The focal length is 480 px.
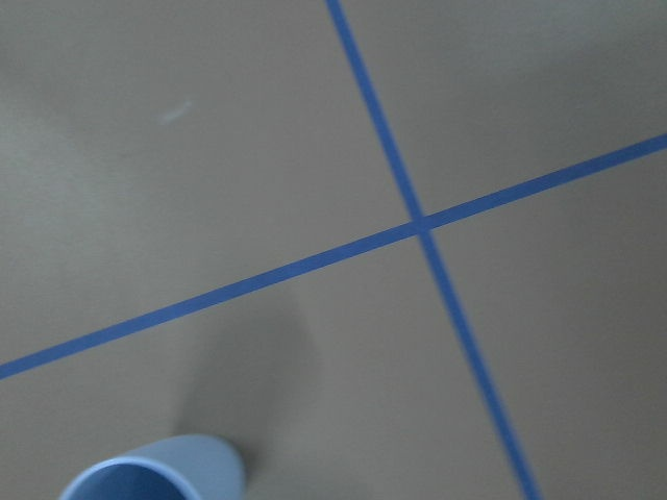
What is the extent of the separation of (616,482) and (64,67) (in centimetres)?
49.0

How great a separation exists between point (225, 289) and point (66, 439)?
152 mm

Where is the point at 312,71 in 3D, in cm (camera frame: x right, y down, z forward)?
(-1.6, -13.4, 35.8)

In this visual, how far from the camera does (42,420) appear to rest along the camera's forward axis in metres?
0.340

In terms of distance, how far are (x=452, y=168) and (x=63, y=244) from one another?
28.8cm

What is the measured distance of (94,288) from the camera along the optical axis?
350 mm

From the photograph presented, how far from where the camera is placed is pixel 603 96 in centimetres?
34.0

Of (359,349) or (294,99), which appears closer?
(359,349)

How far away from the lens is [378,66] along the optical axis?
1.165 ft

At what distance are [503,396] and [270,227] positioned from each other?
195 mm

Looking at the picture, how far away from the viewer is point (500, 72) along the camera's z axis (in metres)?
0.348

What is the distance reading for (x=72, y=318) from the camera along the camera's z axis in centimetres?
34.8

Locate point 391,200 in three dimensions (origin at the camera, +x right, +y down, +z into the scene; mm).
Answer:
(40, -37, 341)

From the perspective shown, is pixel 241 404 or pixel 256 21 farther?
pixel 256 21

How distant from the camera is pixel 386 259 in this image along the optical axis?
33.6 cm

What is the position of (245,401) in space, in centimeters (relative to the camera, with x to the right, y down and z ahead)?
(-6.1, 10.2, 33.2)

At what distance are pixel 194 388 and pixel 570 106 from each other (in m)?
0.328

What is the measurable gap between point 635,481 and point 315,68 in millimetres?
353

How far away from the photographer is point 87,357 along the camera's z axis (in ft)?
1.127

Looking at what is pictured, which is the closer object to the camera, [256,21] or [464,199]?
[464,199]

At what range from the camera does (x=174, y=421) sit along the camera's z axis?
13.13 inches
